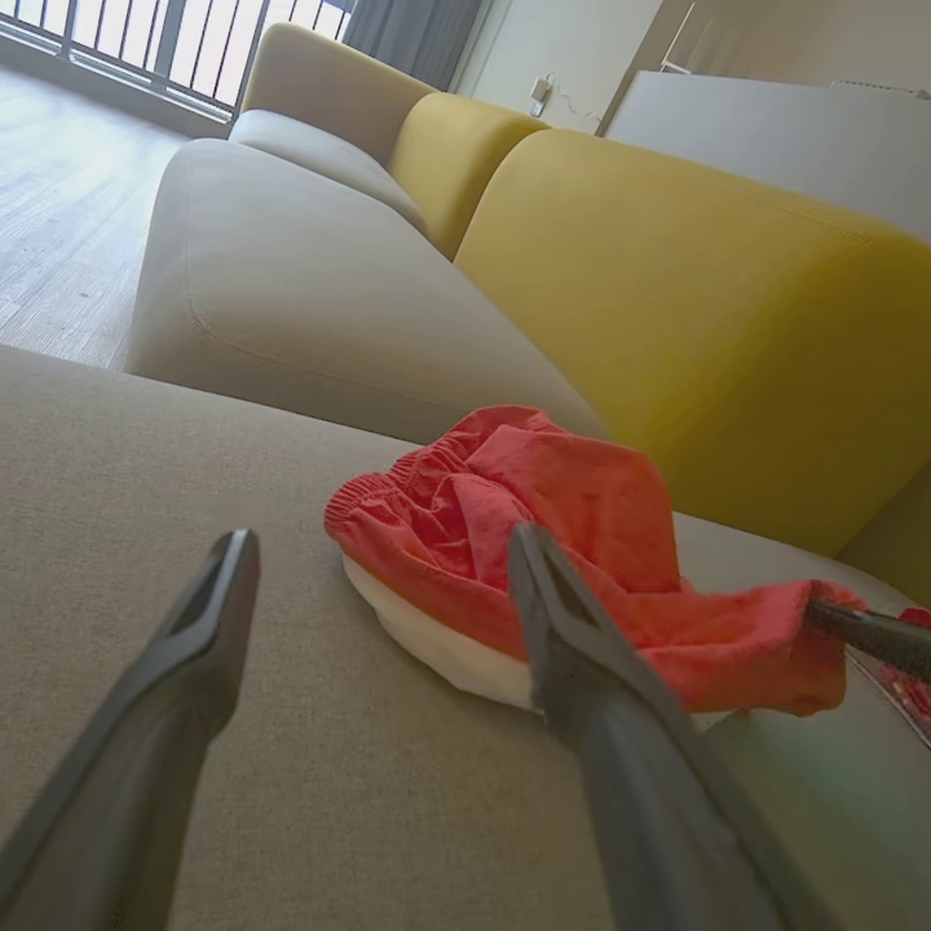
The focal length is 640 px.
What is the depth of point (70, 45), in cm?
276.8
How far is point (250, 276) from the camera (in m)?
0.685
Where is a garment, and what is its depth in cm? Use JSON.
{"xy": [422, 519], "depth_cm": 28.9}
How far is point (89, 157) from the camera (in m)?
2.017
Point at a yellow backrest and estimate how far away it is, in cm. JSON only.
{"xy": [772, 338], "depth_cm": 67.7}
